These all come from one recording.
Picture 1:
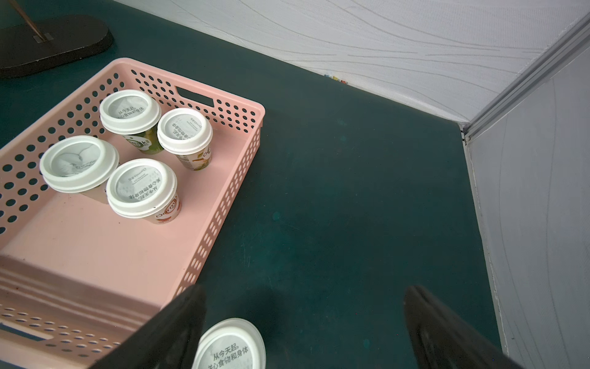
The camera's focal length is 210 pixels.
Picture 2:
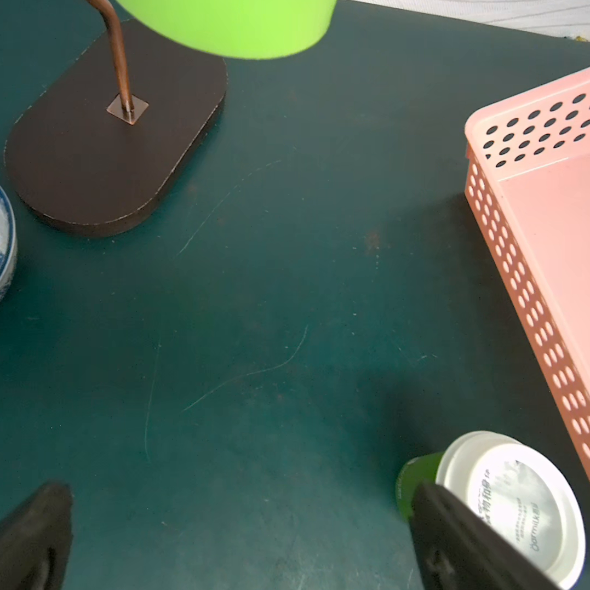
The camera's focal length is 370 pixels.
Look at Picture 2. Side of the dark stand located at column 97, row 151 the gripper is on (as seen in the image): right
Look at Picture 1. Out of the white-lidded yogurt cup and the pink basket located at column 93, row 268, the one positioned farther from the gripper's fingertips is the pink basket.
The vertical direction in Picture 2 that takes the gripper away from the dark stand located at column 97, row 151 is down.
